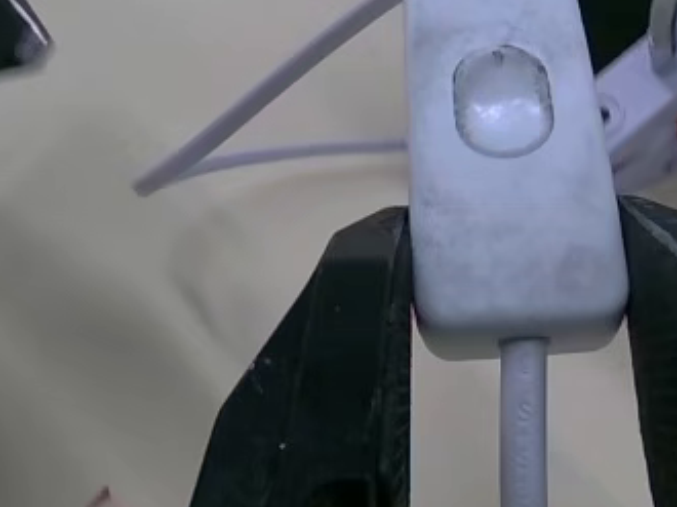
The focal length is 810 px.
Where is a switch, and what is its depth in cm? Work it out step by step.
Location: (507, 146)
Edge pixels: (454, 101), (550, 101)
Span in the image = 550 − 454 = 96 px
Physical span ≈ 1.2 cm
Depth = focal length × physical span ÷ span in the image = 810 × 1.2 ÷ 96 = 10.1 cm
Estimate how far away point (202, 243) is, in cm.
26.0
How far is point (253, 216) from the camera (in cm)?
27.2
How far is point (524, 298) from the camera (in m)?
0.089
